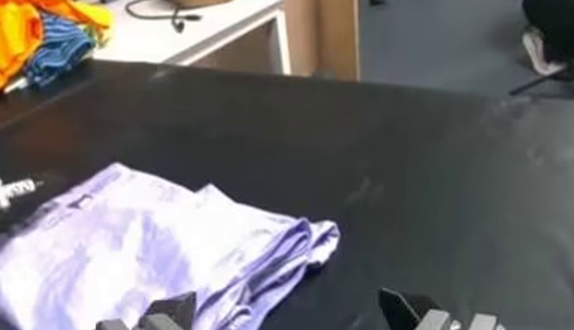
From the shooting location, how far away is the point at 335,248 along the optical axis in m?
0.413

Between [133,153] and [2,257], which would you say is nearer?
[2,257]

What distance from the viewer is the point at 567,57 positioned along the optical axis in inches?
101.61

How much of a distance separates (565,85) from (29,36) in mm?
2154

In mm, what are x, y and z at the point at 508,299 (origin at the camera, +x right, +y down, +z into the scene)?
(154, 94, 344)

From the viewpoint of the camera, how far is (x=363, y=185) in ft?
1.606

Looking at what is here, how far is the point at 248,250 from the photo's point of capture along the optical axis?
37.0 centimetres

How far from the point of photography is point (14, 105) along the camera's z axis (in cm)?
85.1

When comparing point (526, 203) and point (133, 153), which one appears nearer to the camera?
point (526, 203)

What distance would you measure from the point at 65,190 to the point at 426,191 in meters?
0.403

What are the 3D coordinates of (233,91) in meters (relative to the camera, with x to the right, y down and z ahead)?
(-0.082, -0.110, 0.752)

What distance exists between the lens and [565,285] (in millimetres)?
349

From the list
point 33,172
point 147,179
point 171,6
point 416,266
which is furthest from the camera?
point 171,6

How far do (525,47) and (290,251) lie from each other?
9.290 ft

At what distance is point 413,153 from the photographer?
53.1 centimetres

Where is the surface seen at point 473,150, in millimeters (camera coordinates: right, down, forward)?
(193, -15, 520)

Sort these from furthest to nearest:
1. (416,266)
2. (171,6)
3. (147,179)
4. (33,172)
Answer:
1. (171,6)
2. (33,172)
3. (147,179)
4. (416,266)

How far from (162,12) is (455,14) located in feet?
9.289

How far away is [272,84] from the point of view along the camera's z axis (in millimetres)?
760

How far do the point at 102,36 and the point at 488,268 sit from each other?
38.48 inches

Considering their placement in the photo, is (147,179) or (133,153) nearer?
(147,179)

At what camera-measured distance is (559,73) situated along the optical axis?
2.323m

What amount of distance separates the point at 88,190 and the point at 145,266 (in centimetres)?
14.1
